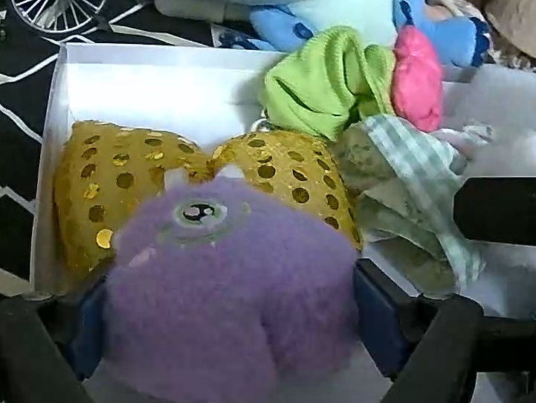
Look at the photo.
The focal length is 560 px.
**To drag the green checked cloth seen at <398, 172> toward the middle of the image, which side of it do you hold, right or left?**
left

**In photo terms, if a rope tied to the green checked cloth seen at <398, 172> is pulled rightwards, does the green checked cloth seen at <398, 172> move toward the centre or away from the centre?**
away from the centre

